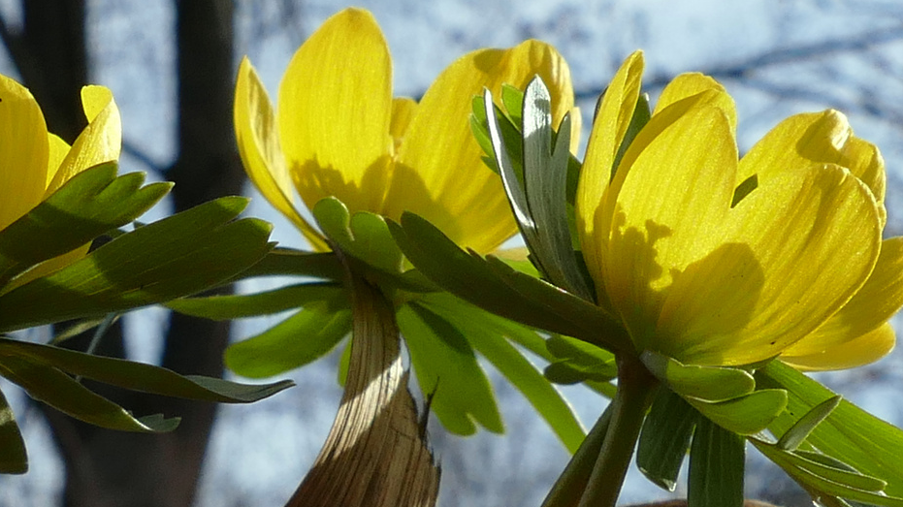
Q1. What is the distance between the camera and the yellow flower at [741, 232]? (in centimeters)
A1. It's 14.2 centimeters away.

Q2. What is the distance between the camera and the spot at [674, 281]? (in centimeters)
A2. It's 14.5 centimeters away.

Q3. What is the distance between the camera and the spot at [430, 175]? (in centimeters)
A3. It's 17.1 centimeters away.

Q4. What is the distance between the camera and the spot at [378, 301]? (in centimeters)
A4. It's 17.0 centimeters away.

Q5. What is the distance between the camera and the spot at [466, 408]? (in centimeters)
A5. It's 19.3 centimeters away.

